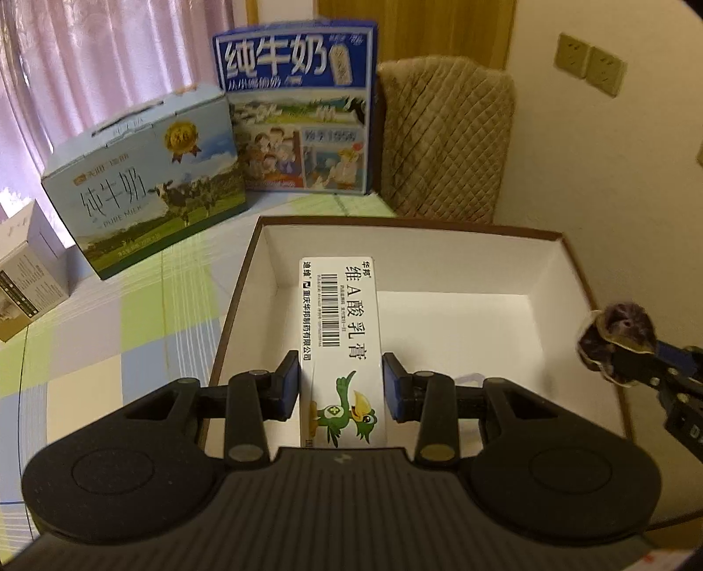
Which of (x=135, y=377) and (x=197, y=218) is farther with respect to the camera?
(x=197, y=218)

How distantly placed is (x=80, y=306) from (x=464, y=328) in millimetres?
547

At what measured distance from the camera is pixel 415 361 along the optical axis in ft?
1.136

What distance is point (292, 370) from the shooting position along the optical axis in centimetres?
12.6

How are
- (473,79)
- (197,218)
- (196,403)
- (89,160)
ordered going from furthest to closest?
1. (473,79)
2. (197,218)
3. (89,160)
4. (196,403)

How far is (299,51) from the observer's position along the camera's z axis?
0.350 metres

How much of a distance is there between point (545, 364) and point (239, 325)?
34.5cm

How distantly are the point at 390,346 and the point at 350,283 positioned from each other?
0.221 m

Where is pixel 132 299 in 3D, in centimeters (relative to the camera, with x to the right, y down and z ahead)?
(-29.7, 2.9, 39.3)

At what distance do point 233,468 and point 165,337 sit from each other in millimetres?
365

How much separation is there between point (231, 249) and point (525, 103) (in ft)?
2.432

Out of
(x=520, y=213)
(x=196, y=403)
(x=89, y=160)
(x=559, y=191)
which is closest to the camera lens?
(x=196, y=403)

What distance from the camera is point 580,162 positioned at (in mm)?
560

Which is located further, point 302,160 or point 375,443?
point 302,160

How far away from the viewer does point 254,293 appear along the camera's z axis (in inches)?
12.19

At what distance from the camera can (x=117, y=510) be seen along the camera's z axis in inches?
1.40

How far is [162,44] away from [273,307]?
1.149 meters

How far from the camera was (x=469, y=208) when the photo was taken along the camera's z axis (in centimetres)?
81.6

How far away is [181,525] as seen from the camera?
0.037 m

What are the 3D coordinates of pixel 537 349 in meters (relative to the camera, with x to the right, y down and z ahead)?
(0.240, 0.087, 0.348)

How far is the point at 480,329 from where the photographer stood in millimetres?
369

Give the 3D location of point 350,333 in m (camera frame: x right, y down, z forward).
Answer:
(0.004, 0.024, 0.145)

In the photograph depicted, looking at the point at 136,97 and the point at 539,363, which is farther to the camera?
the point at 136,97
